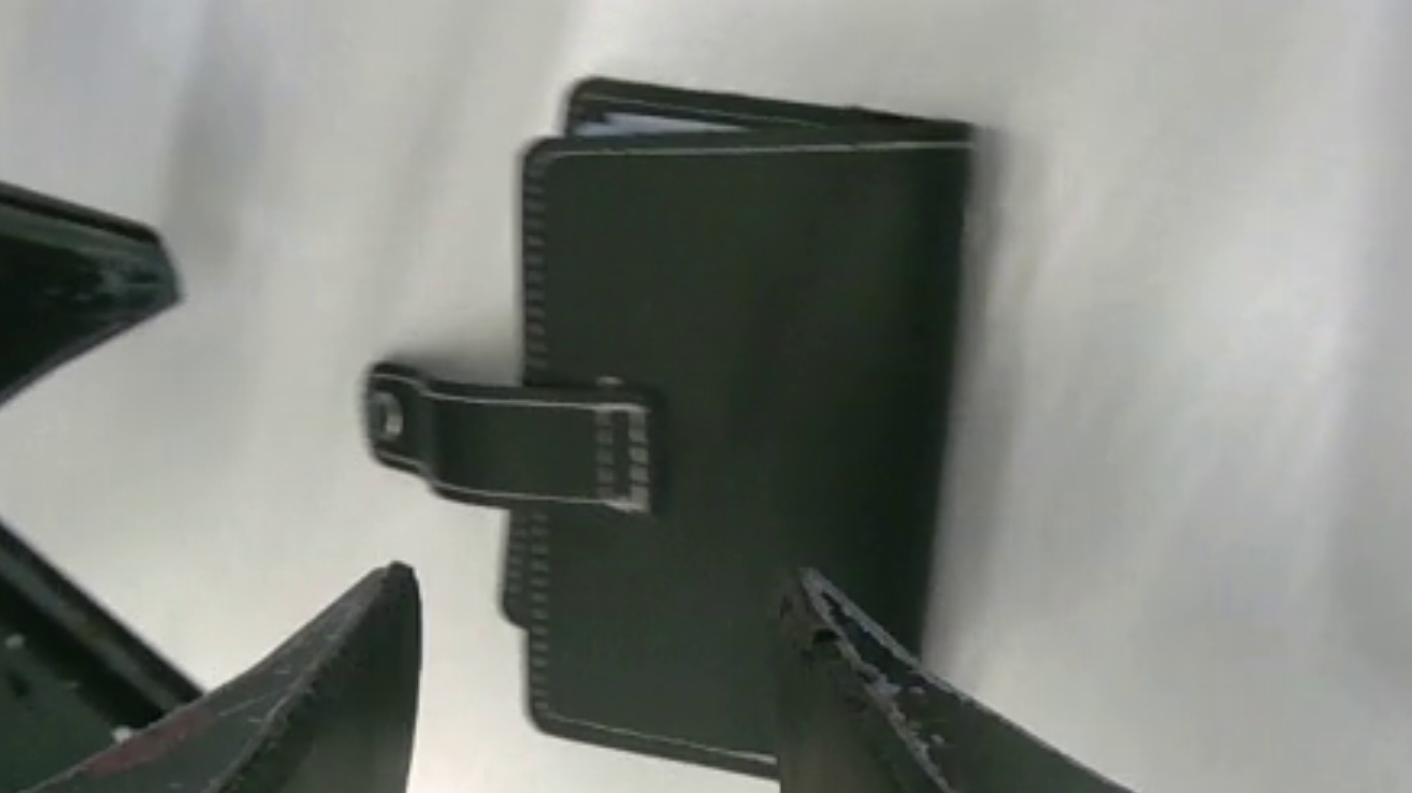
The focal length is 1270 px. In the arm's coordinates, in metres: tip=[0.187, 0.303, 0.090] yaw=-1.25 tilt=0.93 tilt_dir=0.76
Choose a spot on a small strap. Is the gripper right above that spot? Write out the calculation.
Small strap: at (501, 446)
Going straight down, the gripper lands at: (784, 529)
Error right in the image ~ -0.052 m
Error up in the image ~ 0.011 m
Image right, in the arm's axes = (cos(yaw), sin(yaw)) = (cos(-1.25), sin(-1.25)) = (0.315, -0.949)
Image up, in the arm's axes = (-sin(yaw), cos(yaw)) = (0.949, 0.315)
Move = error right * image right + error up * image up = -0.052 * (0.315, -0.949) + 0.011 * (0.949, 0.315) = (-0.006, 0.053) m
New position = tip + move = (0.187, 0.303) + (-0.006, 0.053) = (0.181, 0.356) m
Length of the move = sqrt((-0.006)**2 + 0.053**2) = 0.053 m
Lined up (within 0.02 m)? 0.053 >= 0.02, so no
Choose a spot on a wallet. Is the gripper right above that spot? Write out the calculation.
Wallet: at (723, 420)
Going straight down, the gripper lands at: (784, 529)
Error right in the image ~ -0.010 m
Error up in the image ~ 0.017 m
Image right, in the arm's axes = (cos(yaw), sin(yaw)) = (cos(-1.25), sin(-1.25)) = (0.315, -0.949)
Image up, in the arm's axes = (-sin(yaw), cos(yaw)) = (0.949, 0.315)
Move = error right * image right + error up * image up = -0.010 * (0.315, -0.949) + 0.017 * (0.949, 0.315) = (0.013, 0.015) m
New position = tip + move = (0.187, 0.303) + (0.013, 0.015) = (0.200, 0.318) m
Length of the move = sqrt(0.013**2 + 0.015**2) = 0.01985 m
Lined up (within 0.02 m)? 0.01985 < 0.02, so yes
